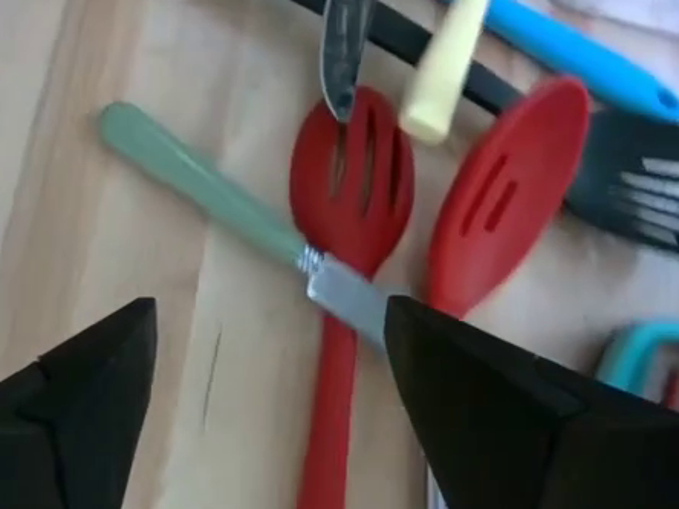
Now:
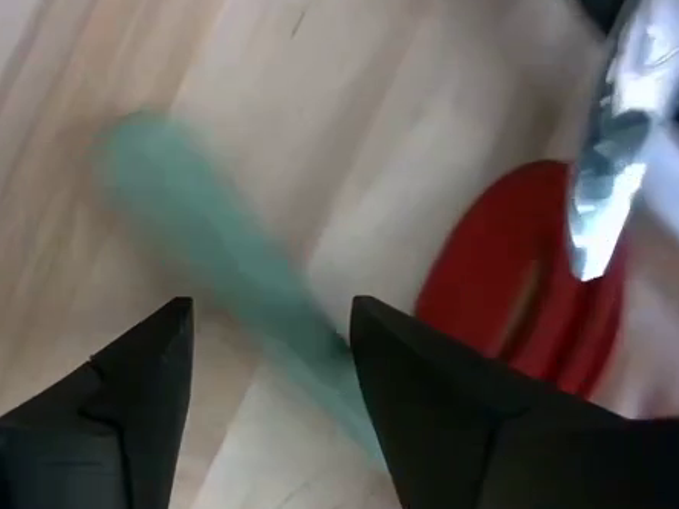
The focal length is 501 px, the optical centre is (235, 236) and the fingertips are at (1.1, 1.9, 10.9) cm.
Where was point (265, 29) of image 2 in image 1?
[160, 59]
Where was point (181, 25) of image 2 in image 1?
[118, 64]
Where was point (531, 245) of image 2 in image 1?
[331, 139]
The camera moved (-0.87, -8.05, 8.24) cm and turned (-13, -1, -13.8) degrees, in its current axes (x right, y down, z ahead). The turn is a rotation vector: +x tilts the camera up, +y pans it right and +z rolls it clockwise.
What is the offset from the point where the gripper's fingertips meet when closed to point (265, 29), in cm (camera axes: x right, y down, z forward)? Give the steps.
Same point in image 1: (160, 59)
Lens distortion: small
With the camera's turn undone = (160, 59) rotated by (13, 1, 13.8) degrees = (225, -95)
Disparity in y = -95 - 29 = -124 px
Pixels from centre = -95 - 236 = -331 px
Depth = (focal length × move down - pixels from centre × move ahead) / disparity = (501 × (-8.05) - (-331) × 8.24) / (-124) = (-4033.05 - (-2727.44)) / (-124) = -1305.61 / (-124) = 10.5 cm
Right of the camera = (x - centre x) × depth / focal length = (265 - 235) × 10.5 / 501 = 0.6 cm
Down from the camera = (y - centre y) × depth / focal length = (29 - 236) × 10.5 / 501 = -4.3 cm
From the fingertips = (right, down, depth) - fingertips = (0.6, -4.3, 10.5) - (1.1, 1.9, 10.9) = (-0.5, -6.2, -0.4) cm
Would closing now pinch that exact spot? no
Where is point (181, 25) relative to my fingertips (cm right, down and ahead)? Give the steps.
Same point in image 1: (118, 64)
Lens distortion: small
With the camera's turn undone = (118, 64) rotated by (13, 1, 13.8) degrees = (178, -101)
Disparity in y = -101 - 25 = -126 px
Pixels from centre = -101 - 236 = -337 px
Depth = (focal length × move down - pixels from centre × move ahead) / disparity = (501 × (-8.05) - (-337) × 8.24) / (-126) = (-4033.05 - (-2776.88)) / (-126) = -1256.17 / (-126) = 10.0 cm
Right of the camera = (x - centre x) × depth / focal length = (181 - 235) × 10.0 / 501 = -1.1 cm
Down from the camera = (y - centre y) × depth / focal length = (25 - 236) × 10.0 / 501 = -4.2 cm
From the fingertips = (right, down, depth) - fingertips = (-1.1, -4.2, 10.0) - (1.1, 1.9, 10.9) = (-2.2, -6.1, -0.9) cm
Would closing now pinch that exact spot? no
